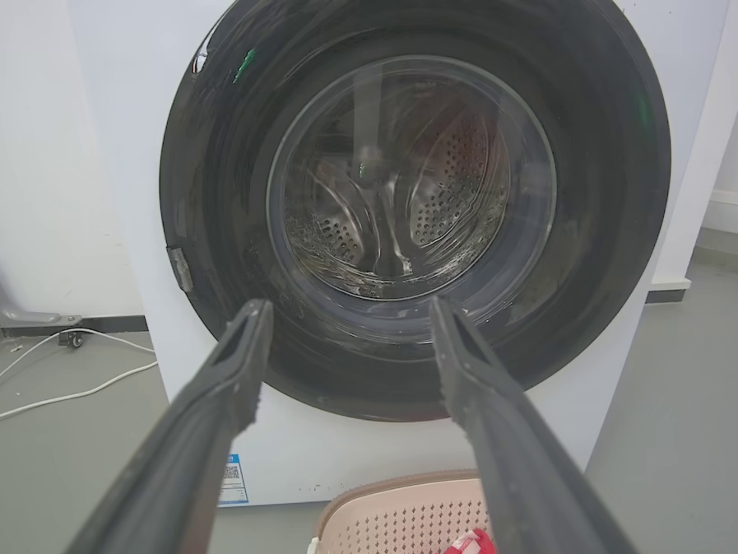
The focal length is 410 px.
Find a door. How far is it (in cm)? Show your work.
Location: (214, 215)
Opposite edges: (161, 211), (663, 211)
Apparent span = 663 - 161 = 502 px
True span: about 48.3 cm
Distance = focal length * true span / apparent span = 410 * 48.3 / 502 = 39.4 cm
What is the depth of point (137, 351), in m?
1.065
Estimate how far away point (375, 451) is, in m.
0.578
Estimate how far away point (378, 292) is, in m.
0.519
